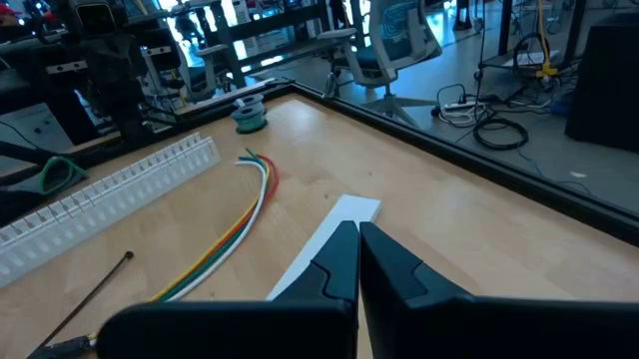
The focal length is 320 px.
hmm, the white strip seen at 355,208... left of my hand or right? right
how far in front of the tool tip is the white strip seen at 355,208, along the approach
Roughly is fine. Close to 25 centimetres.
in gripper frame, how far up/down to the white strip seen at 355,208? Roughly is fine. It's 11 centimetres down in the gripper's frame.
